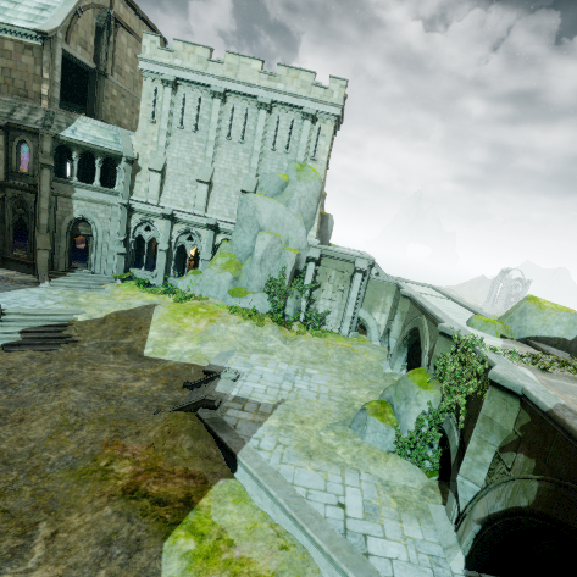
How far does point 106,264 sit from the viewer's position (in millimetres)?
30187

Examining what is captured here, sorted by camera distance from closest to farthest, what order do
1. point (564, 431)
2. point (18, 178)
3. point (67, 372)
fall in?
point (564, 431) < point (67, 372) < point (18, 178)

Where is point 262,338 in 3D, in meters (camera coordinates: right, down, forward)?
(-1.51, 3.13, 23.90)

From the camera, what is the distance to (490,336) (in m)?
15.4

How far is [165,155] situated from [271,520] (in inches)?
1023

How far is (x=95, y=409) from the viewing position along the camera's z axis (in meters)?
15.1

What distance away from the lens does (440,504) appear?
449 inches

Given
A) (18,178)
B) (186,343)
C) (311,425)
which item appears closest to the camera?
(311,425)

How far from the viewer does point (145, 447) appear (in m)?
13.2

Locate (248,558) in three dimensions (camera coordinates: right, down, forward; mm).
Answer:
(-1024, 6868, 9378)

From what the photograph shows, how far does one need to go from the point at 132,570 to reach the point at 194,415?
5.86 meters

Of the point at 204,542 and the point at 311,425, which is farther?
the point at 311,425

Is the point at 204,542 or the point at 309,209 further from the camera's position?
the point at 309,209

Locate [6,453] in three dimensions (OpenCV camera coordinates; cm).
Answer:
(-905, 537, 1288)

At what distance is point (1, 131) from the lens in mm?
26704

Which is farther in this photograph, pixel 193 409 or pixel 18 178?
pixel 18 178

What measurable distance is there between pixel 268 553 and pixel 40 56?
3103 centimetres

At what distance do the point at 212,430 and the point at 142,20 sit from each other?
118 feet

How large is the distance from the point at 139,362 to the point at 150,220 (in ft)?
44.6

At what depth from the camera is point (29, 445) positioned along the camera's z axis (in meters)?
13.3

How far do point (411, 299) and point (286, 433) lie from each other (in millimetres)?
11988

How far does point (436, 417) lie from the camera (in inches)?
501

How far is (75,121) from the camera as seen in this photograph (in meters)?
28.0
